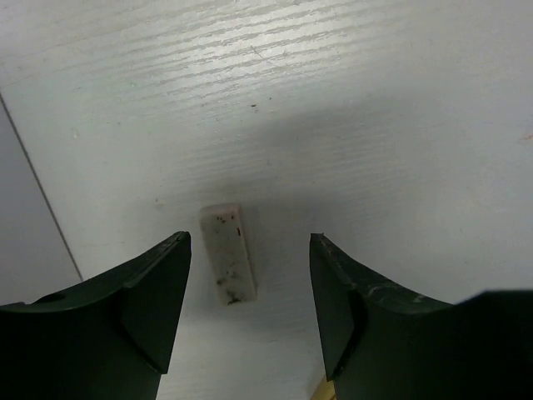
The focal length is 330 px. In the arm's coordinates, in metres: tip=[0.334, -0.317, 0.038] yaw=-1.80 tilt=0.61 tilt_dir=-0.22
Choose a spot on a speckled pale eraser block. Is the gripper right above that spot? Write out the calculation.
Speckled pale eraser block: at (226, 265)
Spot straight below the gripper: (250, 222)
Error right in the picture ≈ -0.013 m
Error up in the picture ≈ -0.020 m
Picture right, in the arm's axes = (cos(yaw), sin(yaw)) = (cos(-1.80), sin(-1.80)) = (-0.227, -0.974)
Picture up, in the arm's axes = (-sin(yaw), cos(yaw)) = (0.974, -0.227)
Move = error right × picture right + error up × picture up = -0.013 × (-0.227, -0.974) + (-0.020) × (0.974, -0.227) = (-0.017, 0.017) m
New position = tip + move = (0.334, -0.317) + (-0.017, 0.017) = (0.317, -0.300) m
Length of the move = √((-0.017)² + 0.017²) = 0.024 m
Lined up (within 0.02 m)? 0.024 ≥ 0.02, so no
